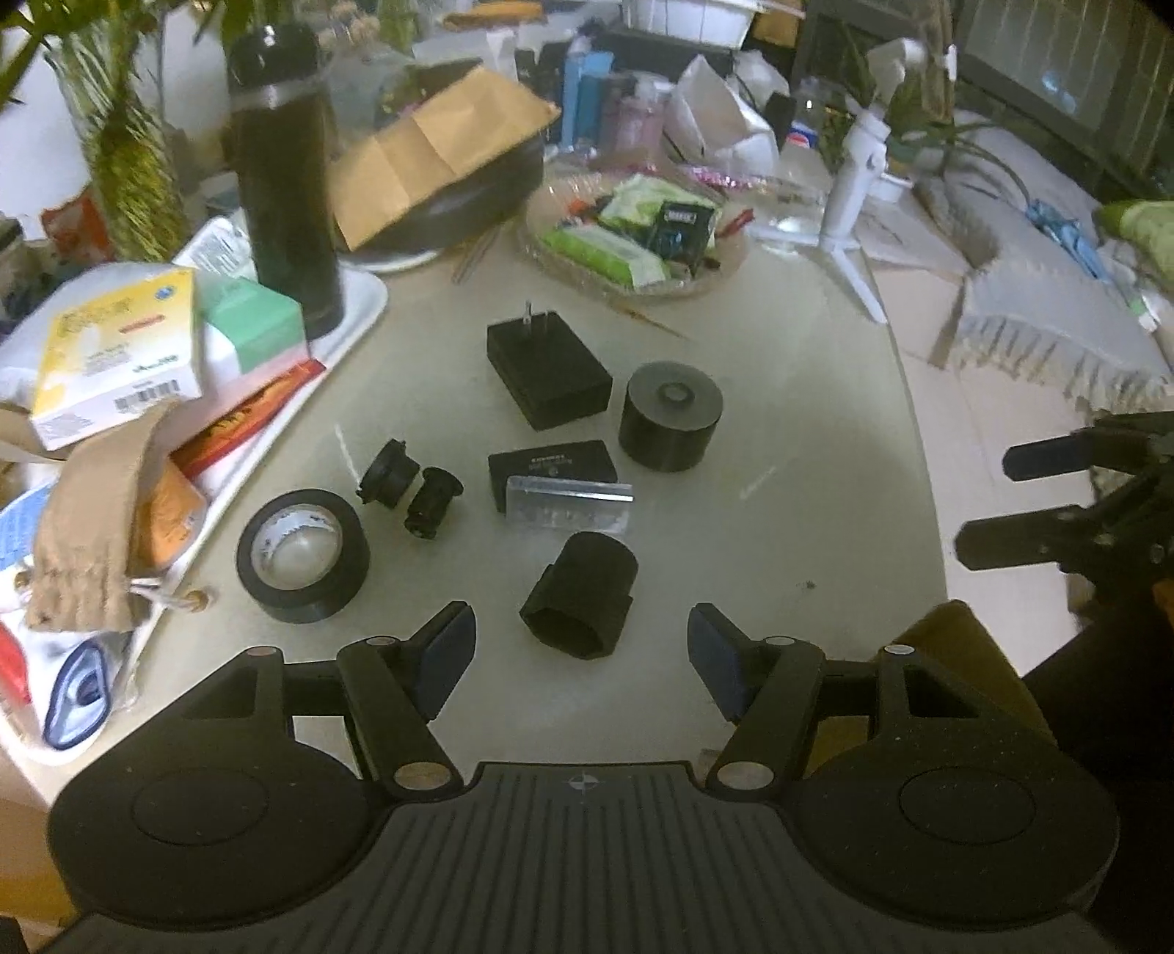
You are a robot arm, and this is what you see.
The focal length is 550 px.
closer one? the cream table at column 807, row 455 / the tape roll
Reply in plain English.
It's the tape roll.
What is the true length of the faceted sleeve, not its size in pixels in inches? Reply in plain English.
2.4 inches or so.
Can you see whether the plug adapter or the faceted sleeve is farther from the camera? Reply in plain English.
The plug adapter is the farther one.
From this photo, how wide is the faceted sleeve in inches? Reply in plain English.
I'd put it at 1.7 inches.
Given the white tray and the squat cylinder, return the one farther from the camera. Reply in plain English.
The white tray, I'd say.
